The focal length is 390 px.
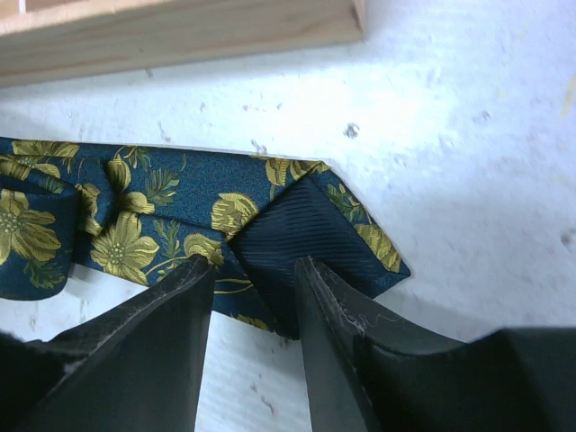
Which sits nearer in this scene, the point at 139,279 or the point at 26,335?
the point at 139,279

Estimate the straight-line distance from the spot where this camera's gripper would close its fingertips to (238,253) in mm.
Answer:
9

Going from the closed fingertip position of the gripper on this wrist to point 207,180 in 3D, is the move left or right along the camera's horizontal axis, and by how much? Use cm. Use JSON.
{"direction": "left", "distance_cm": 1.9}

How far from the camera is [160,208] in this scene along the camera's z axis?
163 millimetres

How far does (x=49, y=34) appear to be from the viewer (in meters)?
0.13

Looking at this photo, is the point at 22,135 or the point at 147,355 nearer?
the point at 147,355

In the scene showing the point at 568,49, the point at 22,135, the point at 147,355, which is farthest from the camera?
the point at 22,135

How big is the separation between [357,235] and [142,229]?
0.09 m

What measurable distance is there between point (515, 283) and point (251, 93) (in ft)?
0.39

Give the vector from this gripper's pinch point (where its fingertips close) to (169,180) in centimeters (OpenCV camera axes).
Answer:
(-3.7, -3.3, 1.3)

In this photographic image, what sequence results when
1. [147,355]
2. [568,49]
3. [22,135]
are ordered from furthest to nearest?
[22,135]
[568,49]
[147,355]

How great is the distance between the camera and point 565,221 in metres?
0.13

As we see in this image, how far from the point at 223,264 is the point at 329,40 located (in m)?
0.09

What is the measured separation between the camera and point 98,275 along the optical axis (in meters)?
0.19

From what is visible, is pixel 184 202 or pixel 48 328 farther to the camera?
pixel 48 328

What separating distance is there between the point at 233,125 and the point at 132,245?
6.8 centimetres

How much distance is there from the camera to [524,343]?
34mm

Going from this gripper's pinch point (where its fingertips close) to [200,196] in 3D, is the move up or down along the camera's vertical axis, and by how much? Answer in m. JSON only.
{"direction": "up", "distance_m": 0.026}

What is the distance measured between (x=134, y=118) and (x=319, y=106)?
0.09 m

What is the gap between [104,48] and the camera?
0.15 metres

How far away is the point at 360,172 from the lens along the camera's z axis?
146mm

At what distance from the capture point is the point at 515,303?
0.13 meters

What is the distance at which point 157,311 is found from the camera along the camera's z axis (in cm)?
8.6

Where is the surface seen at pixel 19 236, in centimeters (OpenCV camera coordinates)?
(-10.9, 0.8, 15.1)

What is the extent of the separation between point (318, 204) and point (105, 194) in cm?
9.2

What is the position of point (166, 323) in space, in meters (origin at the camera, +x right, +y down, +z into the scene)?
(-0.026, 0.023, 0.082)

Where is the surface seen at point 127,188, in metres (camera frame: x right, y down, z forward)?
(-0.071, -0.012, 0.168)
